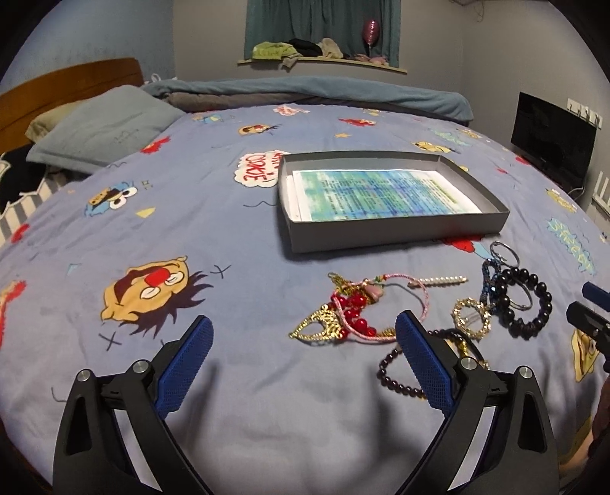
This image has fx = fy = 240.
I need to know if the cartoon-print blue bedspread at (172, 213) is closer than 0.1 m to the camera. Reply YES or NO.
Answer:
NO
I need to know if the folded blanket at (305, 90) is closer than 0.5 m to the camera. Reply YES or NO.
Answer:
NO
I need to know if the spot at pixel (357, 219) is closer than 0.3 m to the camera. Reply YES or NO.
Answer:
YES
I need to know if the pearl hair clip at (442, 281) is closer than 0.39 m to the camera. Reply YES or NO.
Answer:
YES
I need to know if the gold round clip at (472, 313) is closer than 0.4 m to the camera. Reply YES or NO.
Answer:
YES
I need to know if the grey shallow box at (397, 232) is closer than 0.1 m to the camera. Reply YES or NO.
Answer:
NO
